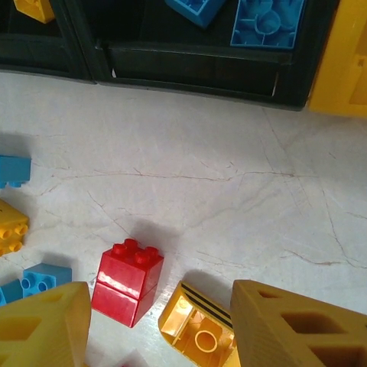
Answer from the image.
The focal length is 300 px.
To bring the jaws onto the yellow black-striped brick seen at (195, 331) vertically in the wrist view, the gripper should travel 87 millimeters down.
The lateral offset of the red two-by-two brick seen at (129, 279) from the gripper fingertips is 17 millimeters left.
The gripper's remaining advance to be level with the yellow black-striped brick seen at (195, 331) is 55 millimeters.
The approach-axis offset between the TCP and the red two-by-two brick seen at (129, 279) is 70 millimeters.
